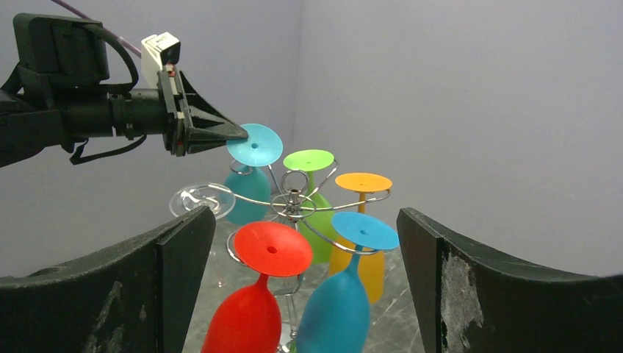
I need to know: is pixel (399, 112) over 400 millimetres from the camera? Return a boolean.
true
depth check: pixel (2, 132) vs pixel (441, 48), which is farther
pixel (441, 48)
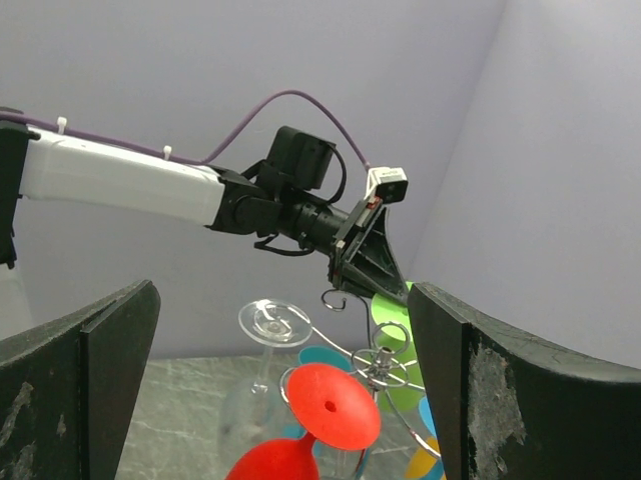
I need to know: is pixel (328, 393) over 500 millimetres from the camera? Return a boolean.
false
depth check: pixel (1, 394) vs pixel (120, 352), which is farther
pixel (120, 352)
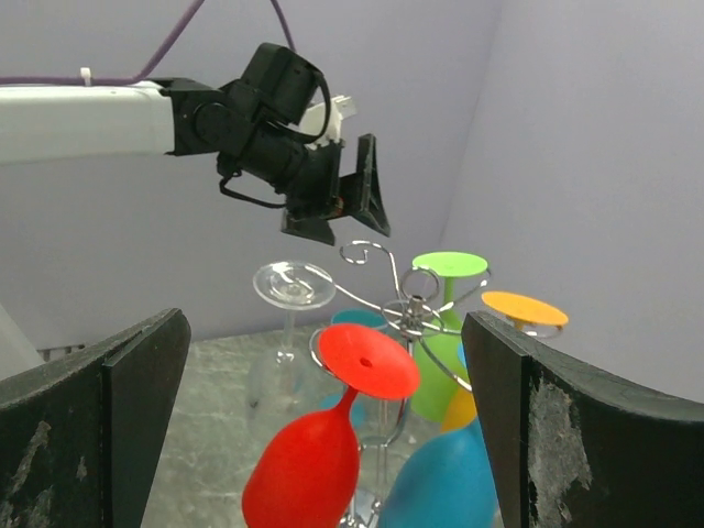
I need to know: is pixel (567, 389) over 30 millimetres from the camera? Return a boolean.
true
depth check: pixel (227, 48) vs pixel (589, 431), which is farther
pixel (227, 48)
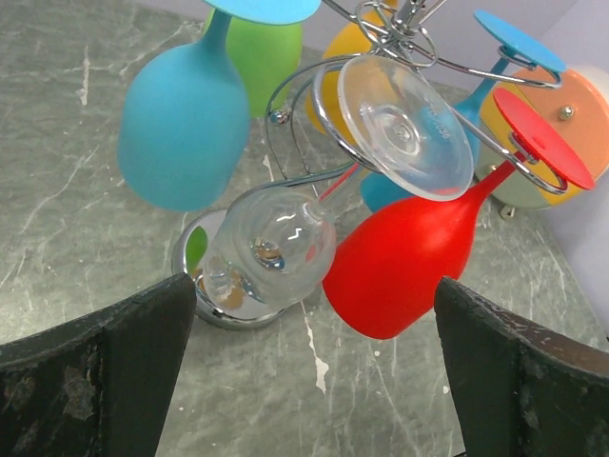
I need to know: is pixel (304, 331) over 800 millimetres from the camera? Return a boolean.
false
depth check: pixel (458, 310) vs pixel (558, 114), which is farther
pixel (558, 114)
